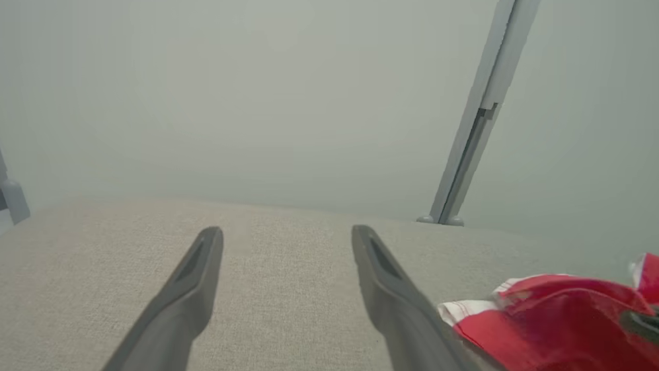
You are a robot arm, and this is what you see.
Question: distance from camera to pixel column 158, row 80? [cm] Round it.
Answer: It's roughly 60 cm from the lens.

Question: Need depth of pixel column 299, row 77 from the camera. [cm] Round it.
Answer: Roughly 63 cm from the viewpoint.

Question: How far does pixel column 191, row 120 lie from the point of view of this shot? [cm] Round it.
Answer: I'd estimate 64 cm.

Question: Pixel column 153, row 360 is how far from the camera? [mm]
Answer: It's about 55 mm away.

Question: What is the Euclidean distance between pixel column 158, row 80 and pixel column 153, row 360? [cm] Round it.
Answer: The distance is about 66 cm.

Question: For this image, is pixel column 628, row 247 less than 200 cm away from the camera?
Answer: yes

